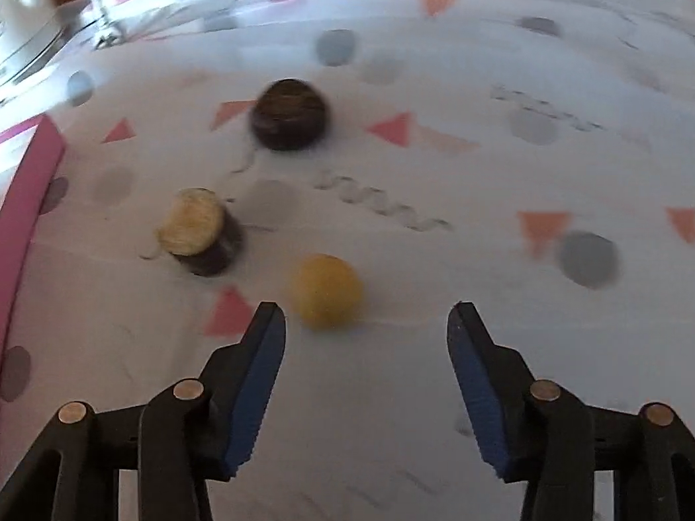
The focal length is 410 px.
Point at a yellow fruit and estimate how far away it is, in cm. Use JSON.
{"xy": [326, 291], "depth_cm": 14.1}
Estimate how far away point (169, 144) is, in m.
0.228
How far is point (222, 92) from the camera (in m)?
0.255
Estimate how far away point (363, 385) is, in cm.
13.6
